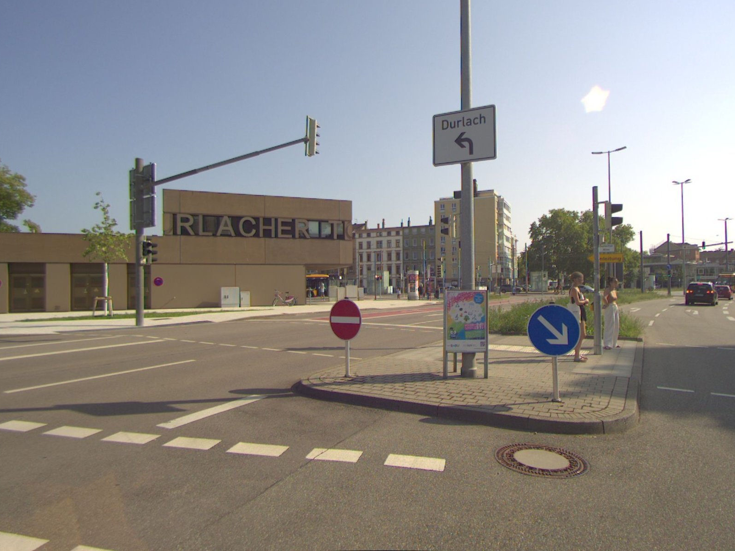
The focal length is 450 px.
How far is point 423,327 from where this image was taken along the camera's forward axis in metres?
14.8

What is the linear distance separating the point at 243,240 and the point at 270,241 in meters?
1.83

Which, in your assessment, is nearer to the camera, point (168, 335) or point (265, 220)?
point (168, 335)

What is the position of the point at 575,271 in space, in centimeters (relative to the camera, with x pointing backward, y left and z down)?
(-892, -418, -7)

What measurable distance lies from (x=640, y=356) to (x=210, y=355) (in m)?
8.59

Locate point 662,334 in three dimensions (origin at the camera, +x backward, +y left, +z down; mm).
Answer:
(-12797, -8585, 1631)

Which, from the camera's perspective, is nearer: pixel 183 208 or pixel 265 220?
pixel 183 208

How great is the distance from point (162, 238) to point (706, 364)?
29473 millimetres

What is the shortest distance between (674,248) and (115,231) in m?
56.7

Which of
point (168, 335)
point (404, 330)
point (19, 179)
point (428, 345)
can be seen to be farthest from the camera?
point (19, 179)

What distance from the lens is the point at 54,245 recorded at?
91.4 ft

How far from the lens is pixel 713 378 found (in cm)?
695

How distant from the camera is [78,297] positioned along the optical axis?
2855cm

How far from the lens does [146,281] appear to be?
29812 millimetres

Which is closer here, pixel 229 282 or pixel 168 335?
pixel 168 335

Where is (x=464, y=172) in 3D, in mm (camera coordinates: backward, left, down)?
(-6668, -1437, -1464)

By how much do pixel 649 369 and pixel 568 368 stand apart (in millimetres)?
1394

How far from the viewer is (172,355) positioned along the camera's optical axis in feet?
29.5

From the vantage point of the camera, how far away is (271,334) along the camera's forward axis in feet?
41.2

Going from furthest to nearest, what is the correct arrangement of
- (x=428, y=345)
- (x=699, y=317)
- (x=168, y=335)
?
(x=699, y=317) → (x=168, y=335) → (x=428, y=345)

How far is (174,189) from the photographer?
30.1 m

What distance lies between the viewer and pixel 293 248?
32.8 meters

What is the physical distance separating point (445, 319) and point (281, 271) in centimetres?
2688
